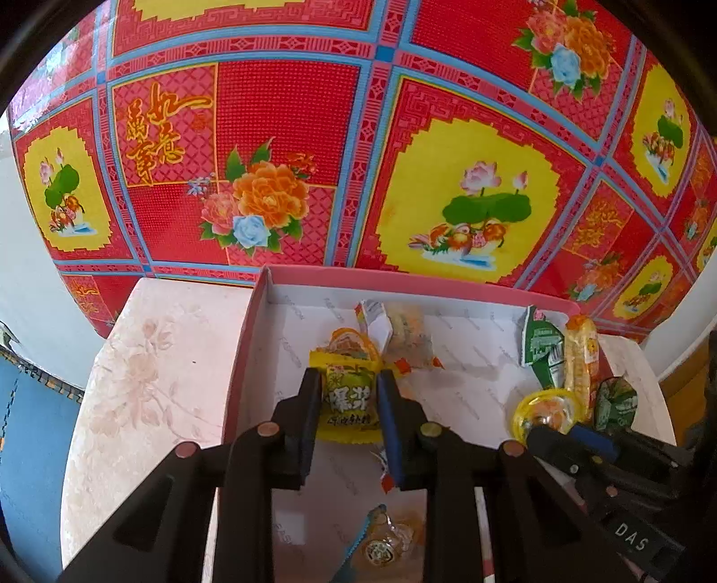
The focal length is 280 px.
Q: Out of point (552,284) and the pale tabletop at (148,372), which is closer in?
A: The pale tabletop at (148,372)
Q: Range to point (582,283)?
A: 18.3cm
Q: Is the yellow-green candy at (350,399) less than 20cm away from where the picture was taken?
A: Yes
